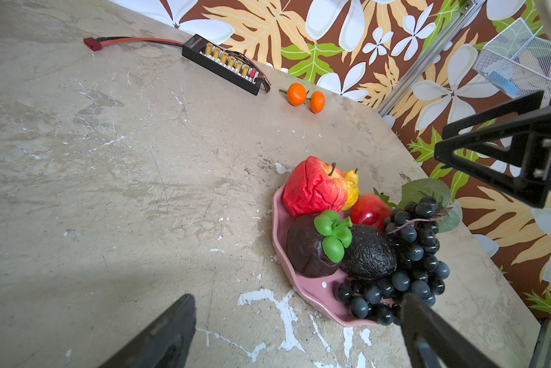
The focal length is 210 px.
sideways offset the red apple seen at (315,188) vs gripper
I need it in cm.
right 1.9 centimetres
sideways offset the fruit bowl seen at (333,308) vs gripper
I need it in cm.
right 3.6 centimetres
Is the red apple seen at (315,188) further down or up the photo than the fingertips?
up
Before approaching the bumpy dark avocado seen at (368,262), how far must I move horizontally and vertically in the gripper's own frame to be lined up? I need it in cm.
right 7.4 centimetres; down 8.1 centimetres
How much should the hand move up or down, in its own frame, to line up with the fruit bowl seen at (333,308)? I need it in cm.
down 11.7 centimetres
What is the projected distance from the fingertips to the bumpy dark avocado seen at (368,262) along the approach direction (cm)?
~10.6 centimetres
